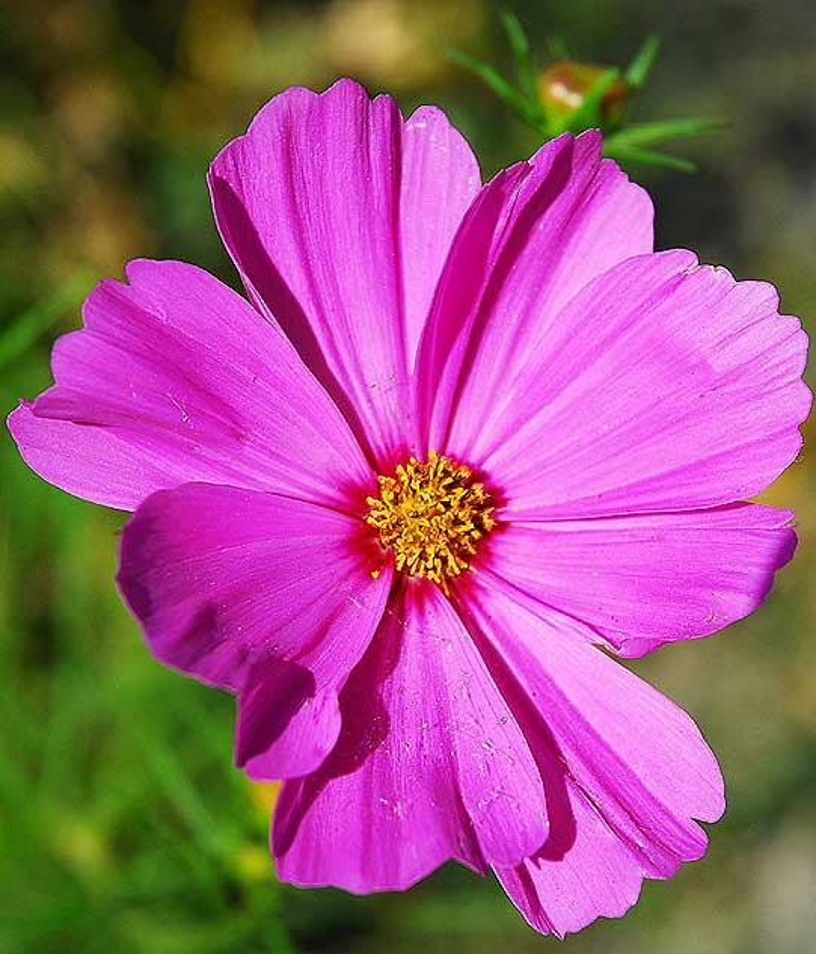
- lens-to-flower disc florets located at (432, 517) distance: 14.8 centimeters
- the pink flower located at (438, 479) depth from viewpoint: 15.1 centimeters
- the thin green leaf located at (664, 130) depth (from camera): 15.2 centimeters
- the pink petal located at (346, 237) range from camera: 14.3 centimeters
